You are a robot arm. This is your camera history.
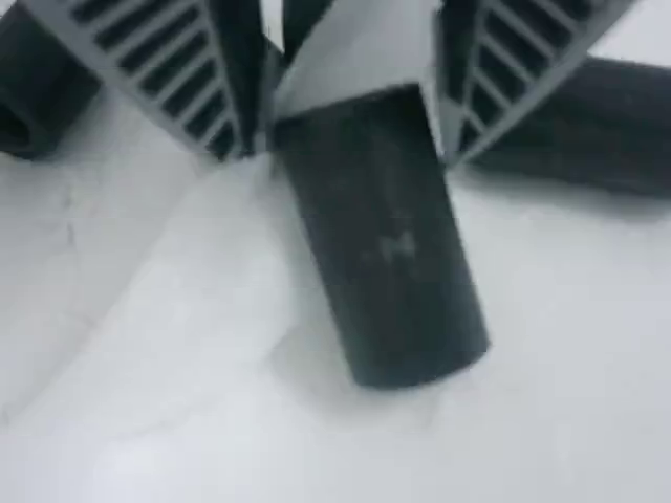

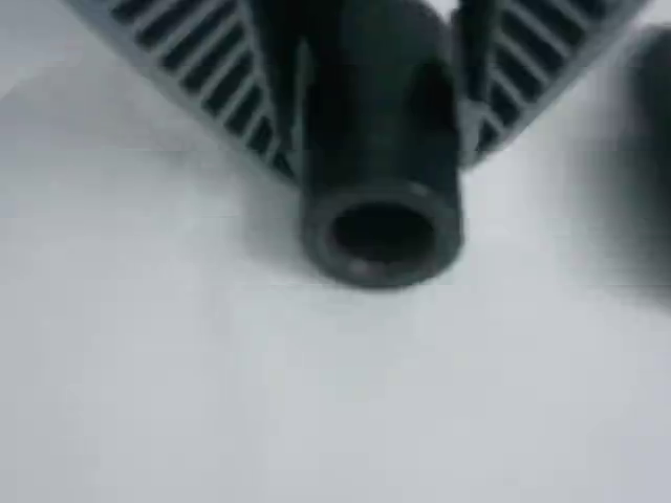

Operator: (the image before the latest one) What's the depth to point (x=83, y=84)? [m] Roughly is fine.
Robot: roughly 0.13 meters
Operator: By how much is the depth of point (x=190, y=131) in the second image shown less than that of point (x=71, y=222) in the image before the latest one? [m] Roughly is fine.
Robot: 0.03 meters
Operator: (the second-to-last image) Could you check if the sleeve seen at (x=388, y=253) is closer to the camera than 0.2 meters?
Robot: yes
